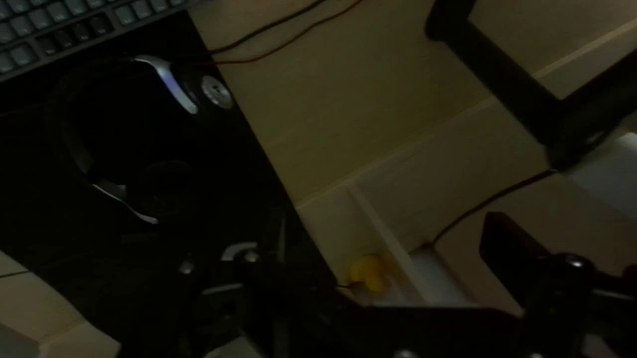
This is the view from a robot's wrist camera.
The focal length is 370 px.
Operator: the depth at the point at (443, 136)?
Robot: 65 centimetres
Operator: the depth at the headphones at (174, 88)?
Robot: 46 centimetres
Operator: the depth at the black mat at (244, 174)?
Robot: 57 centimetres
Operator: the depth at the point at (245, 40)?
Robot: 47 centimetres
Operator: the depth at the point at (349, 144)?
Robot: 61 centimetres
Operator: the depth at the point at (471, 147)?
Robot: 69 centimetres
